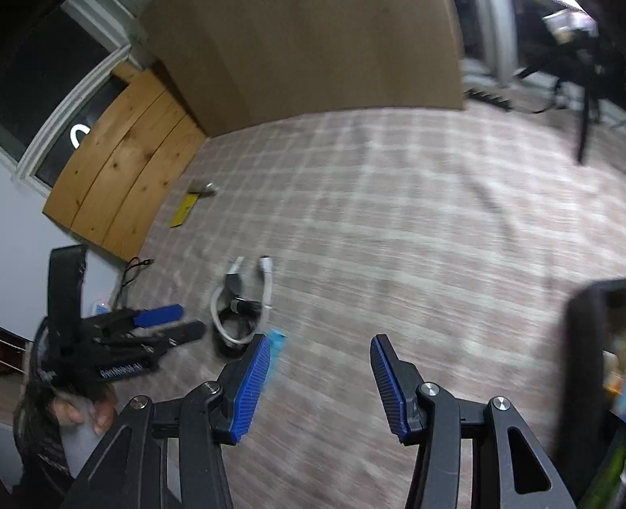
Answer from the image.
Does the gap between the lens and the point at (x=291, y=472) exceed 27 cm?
No.
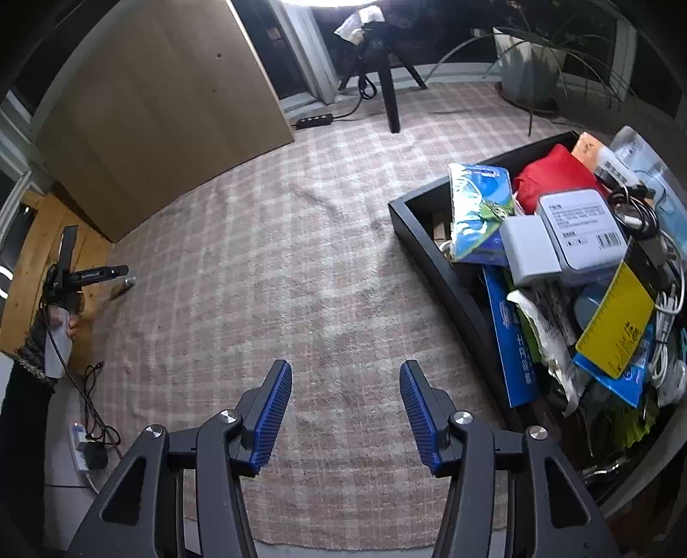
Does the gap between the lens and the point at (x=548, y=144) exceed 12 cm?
Yes.
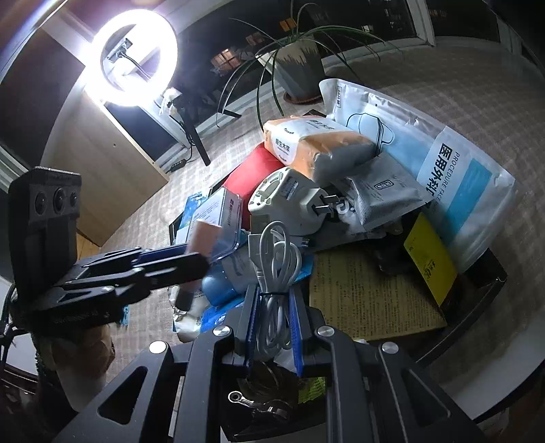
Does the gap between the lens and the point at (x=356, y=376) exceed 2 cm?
Yes.
